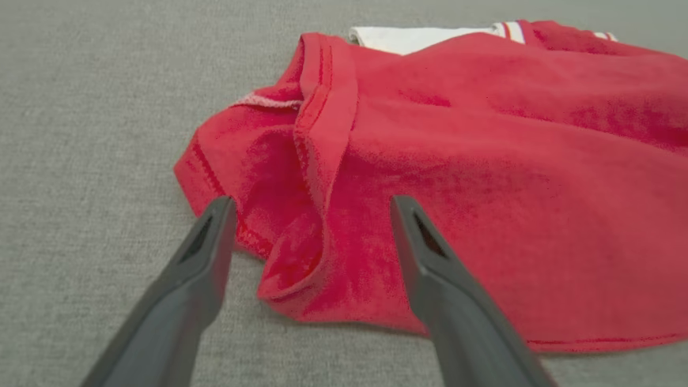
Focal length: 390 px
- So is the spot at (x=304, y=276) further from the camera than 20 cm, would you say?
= nope
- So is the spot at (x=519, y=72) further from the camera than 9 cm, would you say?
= yep
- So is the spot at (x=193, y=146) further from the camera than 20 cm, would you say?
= nope
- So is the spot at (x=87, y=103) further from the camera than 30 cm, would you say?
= nope
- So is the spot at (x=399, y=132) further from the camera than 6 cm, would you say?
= yep
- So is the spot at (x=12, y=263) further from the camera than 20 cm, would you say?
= nope
